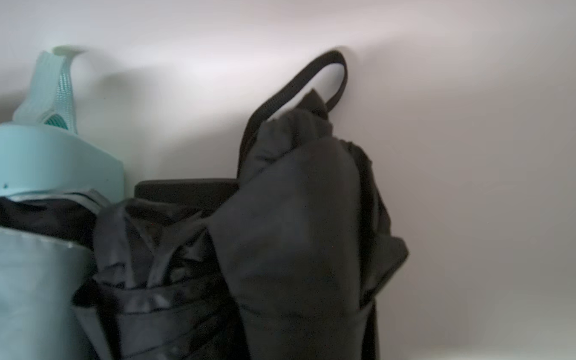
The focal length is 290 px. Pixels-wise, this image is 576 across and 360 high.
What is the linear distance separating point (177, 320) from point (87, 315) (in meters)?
0.025

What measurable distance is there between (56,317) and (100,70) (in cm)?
9.9

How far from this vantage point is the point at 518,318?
0.340 feet

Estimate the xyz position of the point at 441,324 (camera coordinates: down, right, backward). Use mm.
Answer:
(56, 64, -111)

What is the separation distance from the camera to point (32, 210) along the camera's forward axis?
95 mm

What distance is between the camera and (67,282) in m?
0.092

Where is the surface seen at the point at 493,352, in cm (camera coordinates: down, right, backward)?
(6.5, 8.3, -10.5)

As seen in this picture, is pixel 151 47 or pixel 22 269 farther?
pixel 151 47

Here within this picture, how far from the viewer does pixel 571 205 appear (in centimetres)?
10.3

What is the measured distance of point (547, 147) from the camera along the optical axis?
4.19 inches

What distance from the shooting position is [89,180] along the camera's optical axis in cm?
11.2

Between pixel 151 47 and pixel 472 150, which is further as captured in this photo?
pixel 151 47

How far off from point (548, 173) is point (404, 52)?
0.072 metres

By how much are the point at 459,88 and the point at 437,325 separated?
0.300ft

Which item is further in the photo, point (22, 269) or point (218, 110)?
point (218, 110)

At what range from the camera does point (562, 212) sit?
103 millimetres

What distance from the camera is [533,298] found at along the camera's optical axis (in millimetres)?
103
